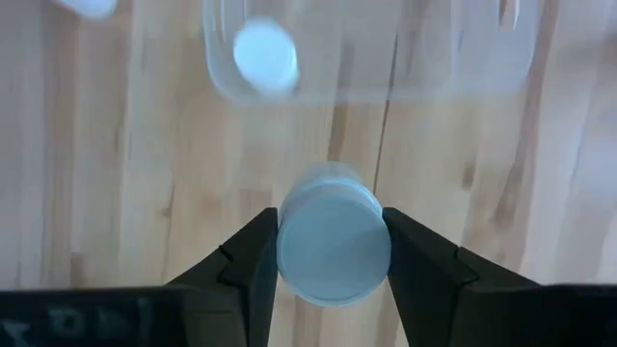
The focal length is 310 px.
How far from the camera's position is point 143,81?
0.267 meters

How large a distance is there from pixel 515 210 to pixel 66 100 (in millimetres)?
411

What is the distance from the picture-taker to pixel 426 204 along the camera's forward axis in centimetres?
28.3

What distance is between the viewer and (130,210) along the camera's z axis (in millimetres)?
281

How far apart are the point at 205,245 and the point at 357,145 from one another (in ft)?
0.537

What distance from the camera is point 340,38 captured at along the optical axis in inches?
10.42

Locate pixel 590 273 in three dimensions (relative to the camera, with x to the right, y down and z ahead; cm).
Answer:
(26.7, 9.3, 29.1)

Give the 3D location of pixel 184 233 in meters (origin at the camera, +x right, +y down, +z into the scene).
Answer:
(-0.110, 0.054, 0.283)

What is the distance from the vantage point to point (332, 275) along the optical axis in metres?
0.093

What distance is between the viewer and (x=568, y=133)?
0.905 feet

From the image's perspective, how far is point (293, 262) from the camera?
9.2cm

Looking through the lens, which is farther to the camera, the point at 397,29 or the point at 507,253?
the point at 507,253

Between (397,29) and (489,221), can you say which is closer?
(397,29)

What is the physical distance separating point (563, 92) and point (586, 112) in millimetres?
28

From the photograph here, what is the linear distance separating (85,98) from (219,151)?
124mm

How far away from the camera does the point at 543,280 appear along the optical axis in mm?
292
